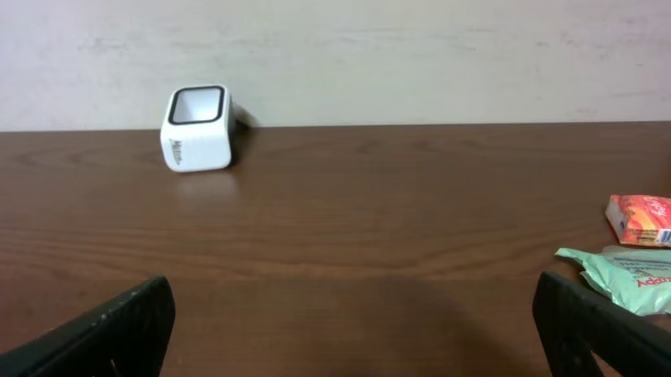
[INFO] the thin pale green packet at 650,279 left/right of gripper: Right.
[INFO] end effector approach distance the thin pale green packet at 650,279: 16 cm.
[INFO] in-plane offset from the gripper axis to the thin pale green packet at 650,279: Right: 25 cm, down: 13 cm.
